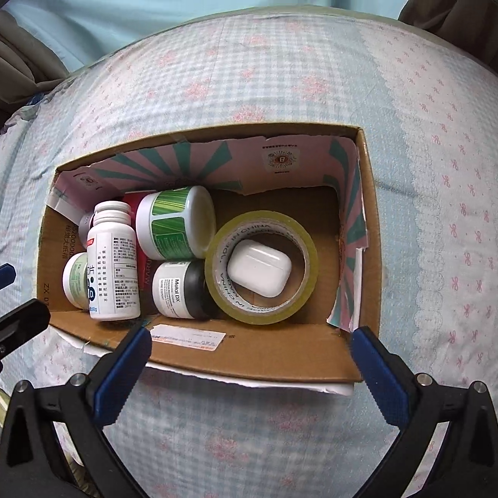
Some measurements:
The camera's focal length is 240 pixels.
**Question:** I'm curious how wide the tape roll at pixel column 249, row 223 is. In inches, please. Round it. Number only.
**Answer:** 4

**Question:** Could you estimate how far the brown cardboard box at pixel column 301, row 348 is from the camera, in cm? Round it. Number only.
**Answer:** 16

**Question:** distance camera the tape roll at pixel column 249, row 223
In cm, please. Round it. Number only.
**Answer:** 20

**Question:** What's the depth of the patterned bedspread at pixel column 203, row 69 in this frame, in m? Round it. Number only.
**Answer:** 0.28

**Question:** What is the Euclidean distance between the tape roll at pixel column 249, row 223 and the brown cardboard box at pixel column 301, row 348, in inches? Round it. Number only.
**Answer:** 4

